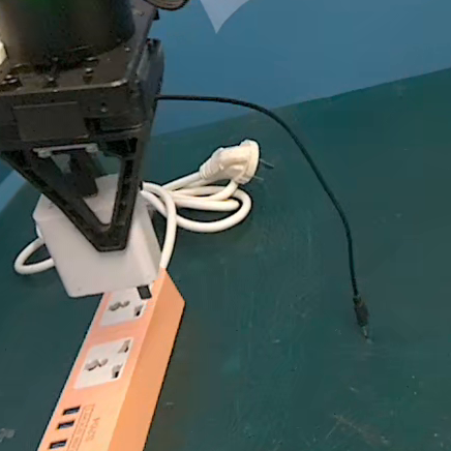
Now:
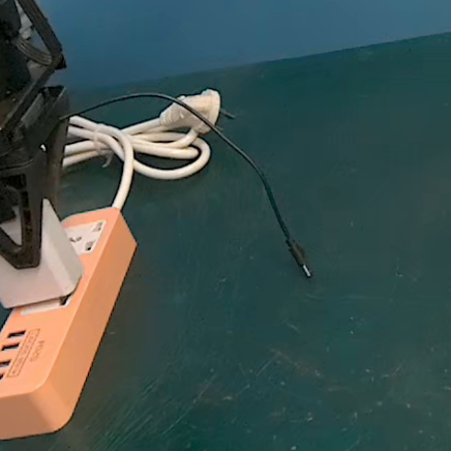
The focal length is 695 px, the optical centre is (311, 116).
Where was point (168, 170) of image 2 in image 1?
[210, 223]
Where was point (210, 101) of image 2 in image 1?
[248, 152]
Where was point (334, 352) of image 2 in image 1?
[399, 415]
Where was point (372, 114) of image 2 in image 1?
[414, 153]
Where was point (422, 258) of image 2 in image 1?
out of view
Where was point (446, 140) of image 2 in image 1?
out of view
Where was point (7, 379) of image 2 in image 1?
out of view
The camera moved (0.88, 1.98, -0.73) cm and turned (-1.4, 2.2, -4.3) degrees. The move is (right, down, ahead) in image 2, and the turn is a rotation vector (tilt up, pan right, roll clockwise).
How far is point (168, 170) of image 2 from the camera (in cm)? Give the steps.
Same point in image 1: (210, 223)
Lens distortion: small, but non-square pixels can throw off triangulation
Depth ≈ 54.9 cm
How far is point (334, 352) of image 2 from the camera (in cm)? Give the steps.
Same point in image 1: (399, 415)
Lens distortion: small, but non-square pixels can throw off triangulation
Depth ≈ 36.8 cm
